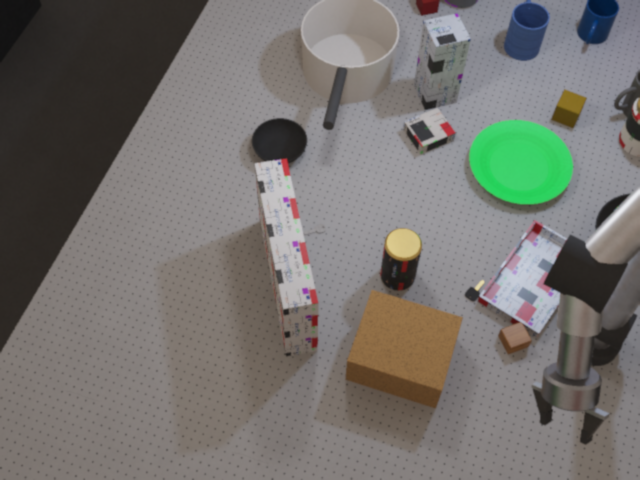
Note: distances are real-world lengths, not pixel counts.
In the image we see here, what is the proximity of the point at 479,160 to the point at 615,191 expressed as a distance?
0.896ft

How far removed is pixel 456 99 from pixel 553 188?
0.925 feet

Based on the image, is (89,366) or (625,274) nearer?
(625,274)

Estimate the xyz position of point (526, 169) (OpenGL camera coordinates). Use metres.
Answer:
(0.412, 0.141, -1.783)

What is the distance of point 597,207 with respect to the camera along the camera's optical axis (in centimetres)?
174.4

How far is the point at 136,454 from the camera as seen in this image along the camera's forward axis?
1.487 m

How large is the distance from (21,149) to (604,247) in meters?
1.995

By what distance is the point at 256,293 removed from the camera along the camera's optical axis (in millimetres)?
1641

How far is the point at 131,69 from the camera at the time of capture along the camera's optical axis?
9.042 feet

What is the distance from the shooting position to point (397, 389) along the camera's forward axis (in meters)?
1.516

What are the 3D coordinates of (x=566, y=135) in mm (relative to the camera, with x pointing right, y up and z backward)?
(506, 214, -1832)

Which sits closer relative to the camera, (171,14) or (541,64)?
(541,64)

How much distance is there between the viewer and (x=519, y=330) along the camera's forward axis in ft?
5.171

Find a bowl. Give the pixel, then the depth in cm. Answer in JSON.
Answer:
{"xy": [279, 140], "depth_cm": 181.4}

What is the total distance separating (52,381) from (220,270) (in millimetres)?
356

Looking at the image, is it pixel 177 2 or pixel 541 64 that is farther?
pixel 177 2

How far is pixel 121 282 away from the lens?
5.414 ft

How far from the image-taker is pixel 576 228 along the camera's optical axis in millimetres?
1719

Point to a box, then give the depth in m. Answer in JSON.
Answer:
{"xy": [429, 131], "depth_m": 1.797}
